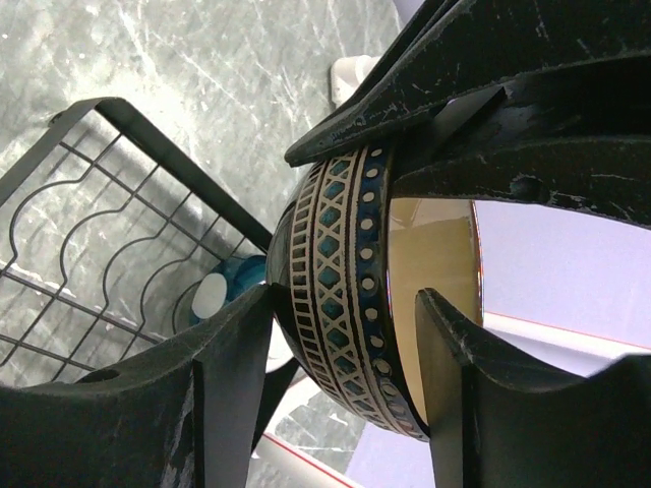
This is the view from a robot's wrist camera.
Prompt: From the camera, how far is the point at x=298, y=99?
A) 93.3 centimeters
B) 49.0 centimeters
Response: B

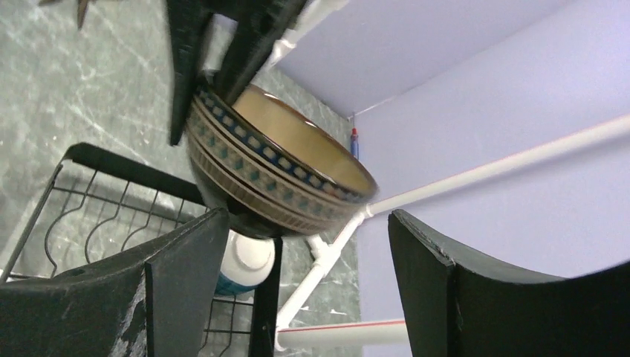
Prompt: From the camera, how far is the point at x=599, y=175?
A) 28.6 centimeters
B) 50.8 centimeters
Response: B

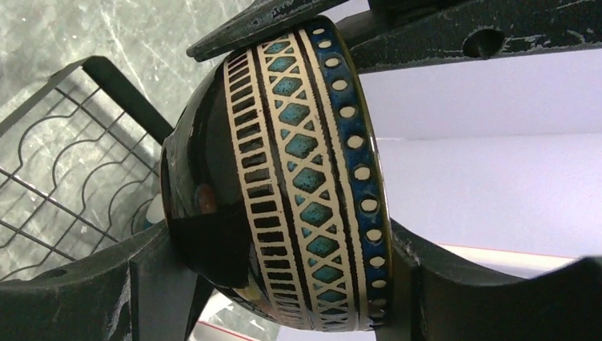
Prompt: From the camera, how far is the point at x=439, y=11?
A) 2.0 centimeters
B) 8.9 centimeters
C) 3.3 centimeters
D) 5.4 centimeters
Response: B

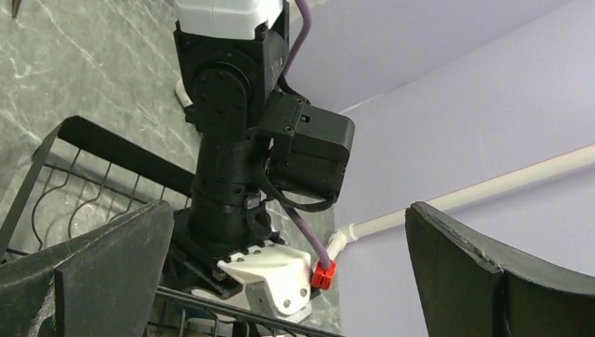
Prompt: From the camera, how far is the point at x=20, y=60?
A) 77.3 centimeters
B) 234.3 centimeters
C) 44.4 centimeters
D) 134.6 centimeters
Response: C

